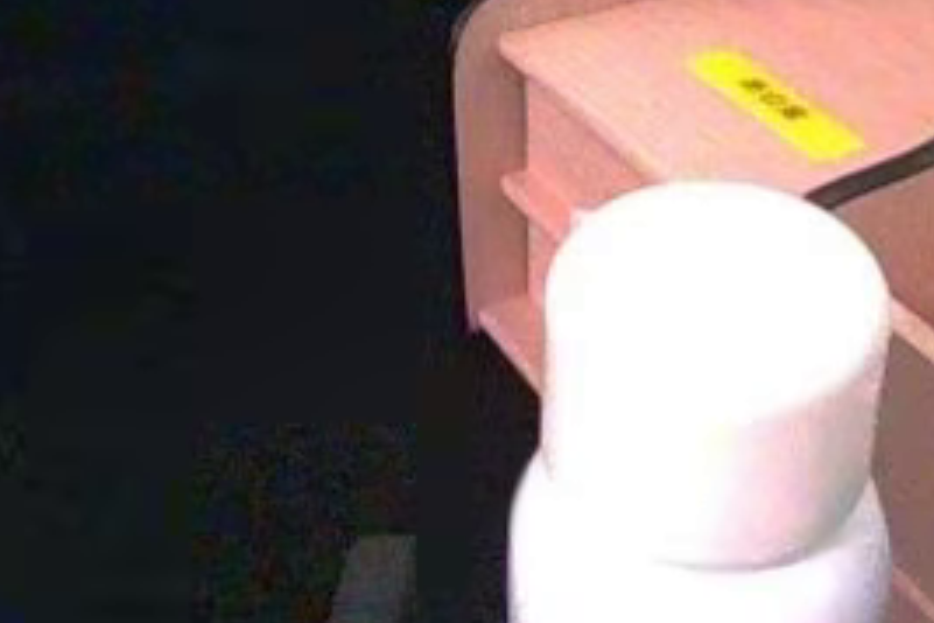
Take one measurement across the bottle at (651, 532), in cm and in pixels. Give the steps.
Real size: about 4.1 cm
Edge pixels: (512, 532), (883, 532)
Size in the image = 883 - 512 = 371 px
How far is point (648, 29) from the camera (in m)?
0.326
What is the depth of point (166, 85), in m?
0.469
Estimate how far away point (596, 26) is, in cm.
32.6
